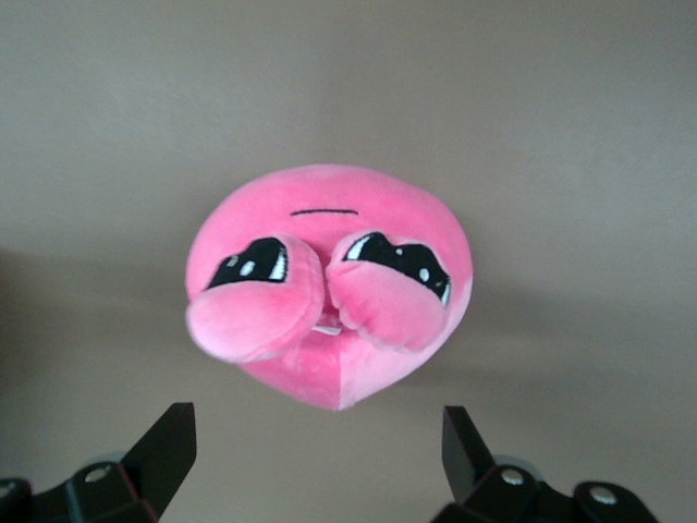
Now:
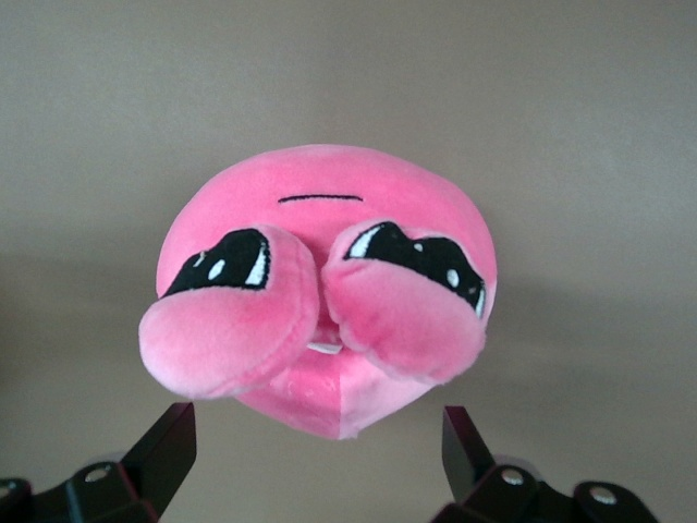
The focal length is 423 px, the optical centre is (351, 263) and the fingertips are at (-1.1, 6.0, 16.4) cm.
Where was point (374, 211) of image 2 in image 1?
[366, 223]
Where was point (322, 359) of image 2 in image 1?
[326, 339]
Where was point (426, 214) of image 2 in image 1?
[409, 224]
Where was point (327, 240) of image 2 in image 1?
[330, 246]
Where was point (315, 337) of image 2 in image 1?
[321, 319]
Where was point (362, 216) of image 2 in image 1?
[357, 226]
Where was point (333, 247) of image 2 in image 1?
[335, 252]
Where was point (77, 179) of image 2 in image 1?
[111, 190]
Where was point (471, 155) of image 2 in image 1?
[453, 170]
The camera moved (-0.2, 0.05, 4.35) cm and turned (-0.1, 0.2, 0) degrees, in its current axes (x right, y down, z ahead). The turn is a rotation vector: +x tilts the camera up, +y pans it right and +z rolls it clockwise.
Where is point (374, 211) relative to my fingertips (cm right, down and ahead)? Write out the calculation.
In image 1: (366, 223)
Lens distortion: small
Without the rotation = (366, 223) rotated by (0.1, -0.2, 0) degrees = (365, 222)
Shift in y = 222 - 211 = 11 px
Pixels from centre = 222 - 263 = -41 px
Depth = (focal length * move down - pixels from centre * move ahead) / shift = (423 * 0.05 - (-41) * 4.35) / 11 = (21.15 - (-178.35)) / 11 = 199.5 / 11 = 18.1 cm
Right of the camera = (x - centre x) * depth / focal length = (374 - 351) * 18.1 / 423 = 1.0 cm
Down from the camera = (y - centre y) * depth / focal length = (211 - 263) * 18.1 / 423 = -2.2 cm
Offset = (right, down, depth) - fingertips = (1.0, -2.2, 18.1) - (-1.1, 6.0, 16.4) = (2.1, -8.2, 1.7) cm
Between the fingers? no
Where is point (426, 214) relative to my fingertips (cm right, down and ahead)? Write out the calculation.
In image 1: (409, 224)
Lens distortion: small
Without the rotation = (409, 224) rotated by (0.1, -0.2, 0) degrees = (408, 223)
Shift in x = 408 - 426 = -18 px
Pixels from centre = 408 - 351 = 57 px
Depth = (focal length * move right - pixels from centre * move ahead) / shift = (423 * (-0.2) - 57 * 4.35) / (-18) = (-84.6 - 247.95) / (-18) = -332.55 / (-18) = 18.5 cm
Right of the camera = (x - centre x) * depth / focal length = (426 - 351) * 18.5 / 423 = 3.3 cm
Down from the camera = (y - centre y) * depth / focal length = (214 - 263) * 18.5 / 423 = -2.1 cm
Offset = (right, down, depth) - fingertips = (3.3, -2.1, 18.5) - (-1.1, 6.0, 16.4) = (4.4, -8.1, 2.1) cm
Between the fingers? no
